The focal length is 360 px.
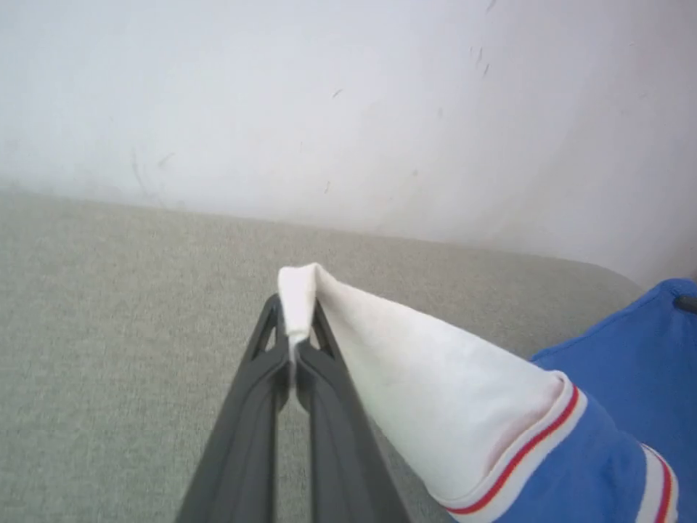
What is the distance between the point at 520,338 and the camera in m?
0.361

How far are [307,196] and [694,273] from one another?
3.341 ft

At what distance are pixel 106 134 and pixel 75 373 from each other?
0.340 meters

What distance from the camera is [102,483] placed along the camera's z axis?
16.4 cm

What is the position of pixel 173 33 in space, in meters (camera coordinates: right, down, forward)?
(-0.188, -0.248, 0.356)

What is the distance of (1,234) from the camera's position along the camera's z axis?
260 millimetres

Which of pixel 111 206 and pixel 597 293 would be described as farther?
pixel 597 293

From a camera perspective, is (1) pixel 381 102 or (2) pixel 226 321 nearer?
(2) pixel 226 321

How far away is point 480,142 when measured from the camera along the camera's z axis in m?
0.550

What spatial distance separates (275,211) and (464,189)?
306mm

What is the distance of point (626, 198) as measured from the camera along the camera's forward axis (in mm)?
709

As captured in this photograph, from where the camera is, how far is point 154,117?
0.409 metres

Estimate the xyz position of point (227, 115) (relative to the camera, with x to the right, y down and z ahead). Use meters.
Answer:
(-0.152, -0.184, 0.430)

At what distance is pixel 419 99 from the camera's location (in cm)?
48.2

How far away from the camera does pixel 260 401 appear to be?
66mm

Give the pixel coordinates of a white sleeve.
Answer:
(421, 377)

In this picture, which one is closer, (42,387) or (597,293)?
(42,387)

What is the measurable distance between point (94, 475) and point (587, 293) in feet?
1.778
